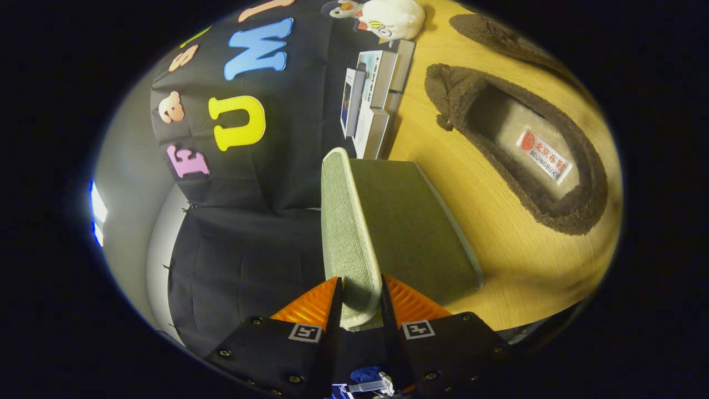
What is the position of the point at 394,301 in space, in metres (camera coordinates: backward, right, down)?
(-0.095, 0.021, 0.066)

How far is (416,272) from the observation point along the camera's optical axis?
167 millimetres

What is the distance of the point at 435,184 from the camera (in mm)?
286

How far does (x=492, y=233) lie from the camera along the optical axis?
178mm

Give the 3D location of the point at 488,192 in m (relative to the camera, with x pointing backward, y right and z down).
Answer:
(-0.181, 0.157, -0.020)

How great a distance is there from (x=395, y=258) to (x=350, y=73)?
1.770ft

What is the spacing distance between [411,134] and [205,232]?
3.897 ft

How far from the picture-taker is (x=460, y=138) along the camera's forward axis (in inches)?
8.24

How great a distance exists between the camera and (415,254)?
18.2 cm

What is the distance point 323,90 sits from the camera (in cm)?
58.7

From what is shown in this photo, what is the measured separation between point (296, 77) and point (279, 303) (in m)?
1.10

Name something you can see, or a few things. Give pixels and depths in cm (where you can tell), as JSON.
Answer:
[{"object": "storage box", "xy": [410, 228], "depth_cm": 20.4}, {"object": "brown fleecy shoe", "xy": [520, 155]}, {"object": "white plush toy", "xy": [388, 16]}, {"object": "table", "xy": [515, 260]}]

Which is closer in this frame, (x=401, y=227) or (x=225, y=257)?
(x=401, y=227)

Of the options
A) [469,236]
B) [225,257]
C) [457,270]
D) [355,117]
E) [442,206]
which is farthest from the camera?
[225,257]

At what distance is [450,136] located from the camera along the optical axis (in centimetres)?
22.8

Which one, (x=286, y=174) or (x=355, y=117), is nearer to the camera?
(x=355, y=117)

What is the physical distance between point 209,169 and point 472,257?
48.76 inches

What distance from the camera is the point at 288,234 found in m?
0.93
